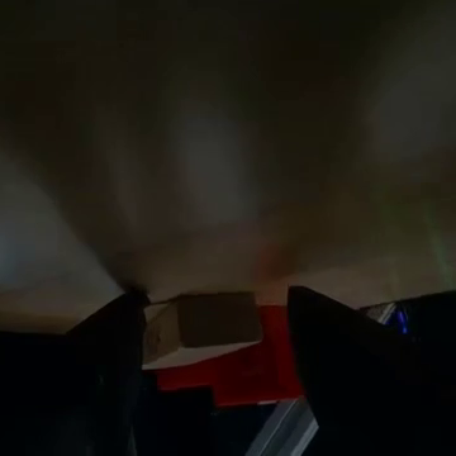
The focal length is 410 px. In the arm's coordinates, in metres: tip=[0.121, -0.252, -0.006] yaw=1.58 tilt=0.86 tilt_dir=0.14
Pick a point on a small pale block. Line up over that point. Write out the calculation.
Small pale block: pixel (215, 322)
Going straight down, the gripper lands at: (215, 289)
Gap right in the image ≈ 0.000 m
Gap up in the image ≈ -0.007 m
Image right, in the arm's axes = (cos(yaw), sin(yaw)) = (cos(1.58), sin(1.58)) = (-0.009, 1.000)
Image up, in the arm's axes = (-sin(yaw), cos(yaw)) = (-1.000, -0.009)
Move = gap right × image right + gap up × image up = 0.000 × (-0.009, 1.000) + (-0.007) × (-1.000, -0.009) = (0.007, 0.000) m
Target = tip + move = (0.121, -0.252) + (0.007, 0.000) = (0.128, -0.252) m
Length of the move = √(0.007² + 0.000²) = 0.007 m
Lined up before moving (within 0.02 m)? 0.007 < 0.02, so yes
